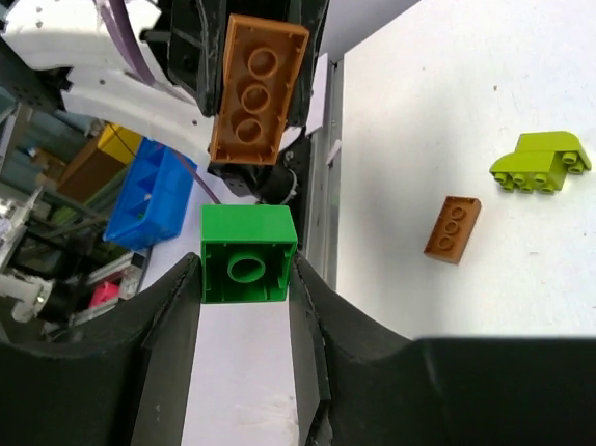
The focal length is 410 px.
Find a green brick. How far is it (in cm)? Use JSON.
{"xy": [248, 241], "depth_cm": 13.7}
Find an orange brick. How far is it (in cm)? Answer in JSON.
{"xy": [265, 49], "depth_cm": 16.1}
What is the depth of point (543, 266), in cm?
31.9
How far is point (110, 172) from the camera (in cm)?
397.0
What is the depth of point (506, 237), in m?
0.35
